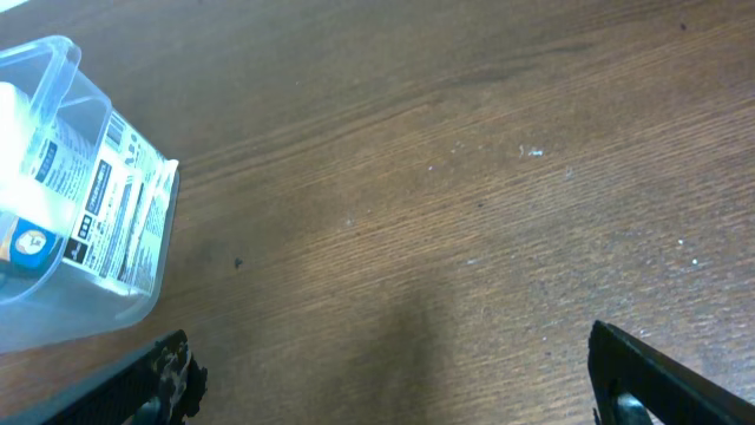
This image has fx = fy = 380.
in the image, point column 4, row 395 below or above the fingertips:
below
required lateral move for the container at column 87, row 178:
left
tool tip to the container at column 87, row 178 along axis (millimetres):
97
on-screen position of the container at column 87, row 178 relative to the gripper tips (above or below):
above
